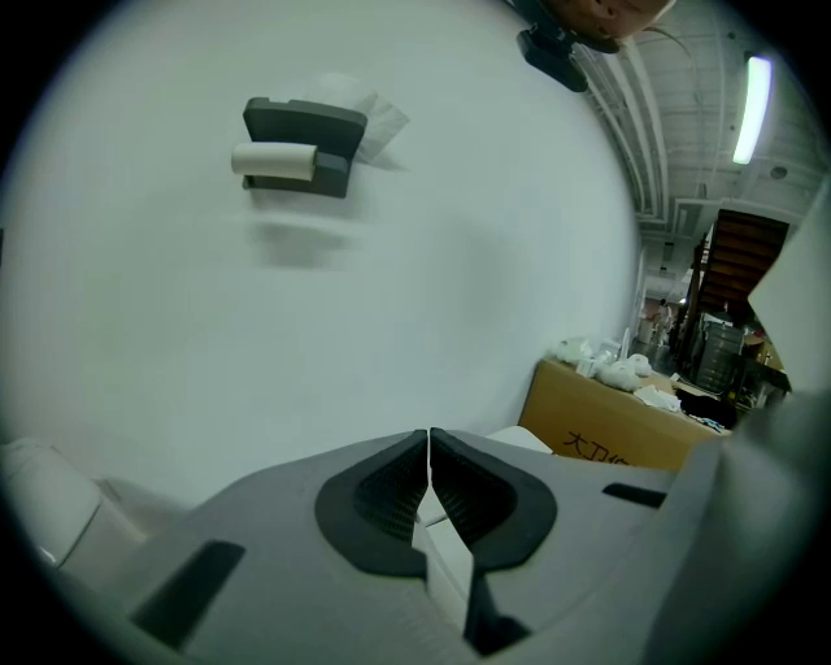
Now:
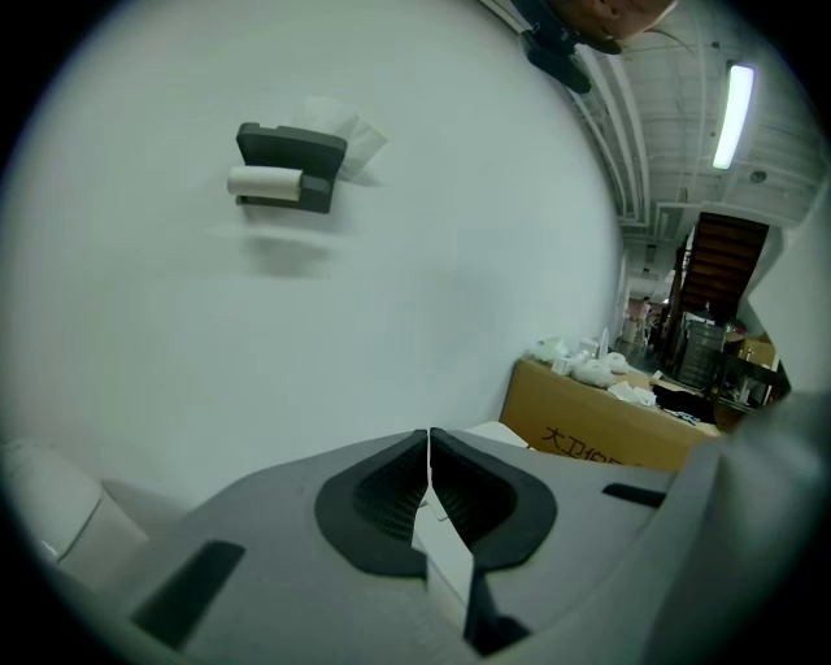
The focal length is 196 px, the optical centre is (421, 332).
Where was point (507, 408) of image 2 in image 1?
[526, 411]
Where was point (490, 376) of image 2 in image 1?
[511, 377]
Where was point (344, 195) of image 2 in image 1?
[362, 179]
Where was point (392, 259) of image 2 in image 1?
[414, 249]
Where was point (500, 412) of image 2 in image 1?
[519, 415]
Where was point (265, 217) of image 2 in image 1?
[275, 202]
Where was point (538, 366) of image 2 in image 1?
[561, 368]
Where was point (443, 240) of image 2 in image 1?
[468, 231]
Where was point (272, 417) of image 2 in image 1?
[281, 419]
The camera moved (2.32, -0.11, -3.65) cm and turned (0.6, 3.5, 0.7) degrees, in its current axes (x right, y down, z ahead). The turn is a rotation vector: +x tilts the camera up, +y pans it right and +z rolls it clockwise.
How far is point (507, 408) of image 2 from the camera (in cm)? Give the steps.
Match in image 1: (526, 411)
Lens distortion: too large to triangulate
Estimated depth ~ 79.3 cm
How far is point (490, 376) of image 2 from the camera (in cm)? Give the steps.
Match in image 1: (511, 377)
Lens distortion: small
Corrected for the turn = (511, 377) rotated by (-0.6, -3.5, -0.7) degrees = (498, 377)
Parallax in x = 498 - 490 = 8 px, too small to triangulate
Estimated depth ~ 69.0 cm
